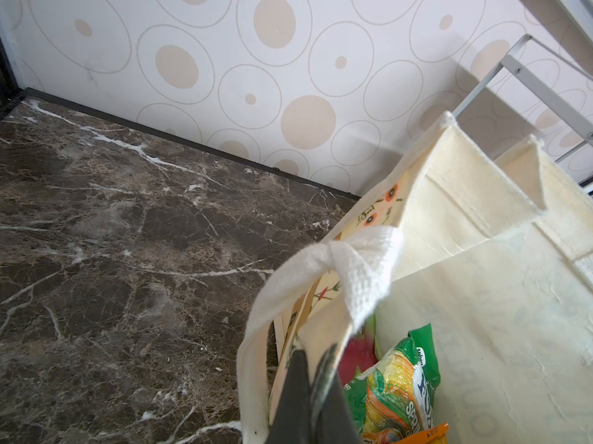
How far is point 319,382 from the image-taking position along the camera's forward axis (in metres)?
0.068

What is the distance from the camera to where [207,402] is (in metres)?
0.263

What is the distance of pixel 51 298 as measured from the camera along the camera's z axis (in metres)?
0.258

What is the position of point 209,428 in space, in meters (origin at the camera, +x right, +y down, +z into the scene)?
(-0.085, 0.193, 0.252)

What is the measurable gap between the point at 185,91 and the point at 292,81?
0.175 metres

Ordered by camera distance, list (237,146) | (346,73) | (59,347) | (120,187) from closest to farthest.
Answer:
(59,347)
(120,187)
(346,73)
(237,146)

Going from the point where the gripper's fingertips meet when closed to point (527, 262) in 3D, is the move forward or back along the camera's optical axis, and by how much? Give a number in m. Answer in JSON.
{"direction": "forward", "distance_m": 0.085}

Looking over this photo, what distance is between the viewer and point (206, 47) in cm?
36.6

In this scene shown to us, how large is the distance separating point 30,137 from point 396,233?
1.503ft

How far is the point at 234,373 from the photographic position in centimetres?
28.6

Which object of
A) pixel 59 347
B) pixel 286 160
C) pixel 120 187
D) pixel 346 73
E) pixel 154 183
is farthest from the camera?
pixel 286 160

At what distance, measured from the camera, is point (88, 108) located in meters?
0.398

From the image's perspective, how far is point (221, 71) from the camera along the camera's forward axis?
0.391 metres

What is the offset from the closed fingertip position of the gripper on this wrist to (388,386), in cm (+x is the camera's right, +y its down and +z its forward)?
(7.7, 8.5, 12.0)

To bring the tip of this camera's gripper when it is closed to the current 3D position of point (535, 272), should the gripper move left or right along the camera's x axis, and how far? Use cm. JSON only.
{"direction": "right", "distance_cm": 17.8}

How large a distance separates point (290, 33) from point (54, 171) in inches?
13.82

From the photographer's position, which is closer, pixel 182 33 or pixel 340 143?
pixel 182 33

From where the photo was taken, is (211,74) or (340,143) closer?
(211,74)

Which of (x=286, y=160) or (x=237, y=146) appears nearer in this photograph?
(x=237, y=146)

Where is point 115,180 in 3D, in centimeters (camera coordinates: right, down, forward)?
(-24.4, -5.3, 35.1)

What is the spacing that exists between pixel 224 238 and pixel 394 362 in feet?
0.874

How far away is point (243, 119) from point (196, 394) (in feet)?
1.277

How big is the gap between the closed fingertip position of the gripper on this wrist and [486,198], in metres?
0.119

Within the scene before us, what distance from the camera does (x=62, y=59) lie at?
0.369m

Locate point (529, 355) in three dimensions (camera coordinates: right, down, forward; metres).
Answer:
(0.200, 0.107, 0.201)

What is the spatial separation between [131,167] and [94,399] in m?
0.268

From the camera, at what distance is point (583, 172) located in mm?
597
